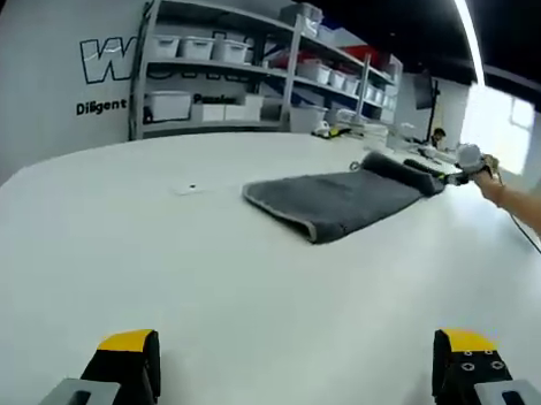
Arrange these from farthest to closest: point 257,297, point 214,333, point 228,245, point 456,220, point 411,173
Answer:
point 411,173, point 456,220, point 228,245, point 257,297, point 214,333

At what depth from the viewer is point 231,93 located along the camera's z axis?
273.7 cm

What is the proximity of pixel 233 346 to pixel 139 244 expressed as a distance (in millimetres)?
146

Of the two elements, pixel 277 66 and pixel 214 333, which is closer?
pixel 214 333

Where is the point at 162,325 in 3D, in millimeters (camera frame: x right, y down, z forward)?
(-73, 78, 135)

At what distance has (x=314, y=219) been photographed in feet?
0.893

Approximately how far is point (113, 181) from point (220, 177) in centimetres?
20.4

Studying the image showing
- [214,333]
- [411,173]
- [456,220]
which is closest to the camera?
[214,333]

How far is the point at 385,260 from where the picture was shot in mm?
230

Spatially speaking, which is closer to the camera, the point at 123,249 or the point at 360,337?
the point at 360,337

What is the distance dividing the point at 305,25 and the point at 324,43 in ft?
1.152

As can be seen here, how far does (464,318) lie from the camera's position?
0.146m

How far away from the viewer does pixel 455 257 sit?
0.245 m

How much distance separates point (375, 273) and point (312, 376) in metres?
0.128

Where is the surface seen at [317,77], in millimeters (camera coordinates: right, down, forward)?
(543, -1586, 2754)

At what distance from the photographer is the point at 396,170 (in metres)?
0.505

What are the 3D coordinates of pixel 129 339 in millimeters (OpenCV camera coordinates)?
(-68, 60, 86)

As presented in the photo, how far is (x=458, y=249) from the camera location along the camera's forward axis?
266 millimetres

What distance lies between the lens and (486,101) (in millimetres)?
3648

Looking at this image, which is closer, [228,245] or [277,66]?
[228,245]

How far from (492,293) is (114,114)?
2.704 m

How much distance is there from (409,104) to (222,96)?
14.558 feet

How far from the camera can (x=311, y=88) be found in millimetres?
3461
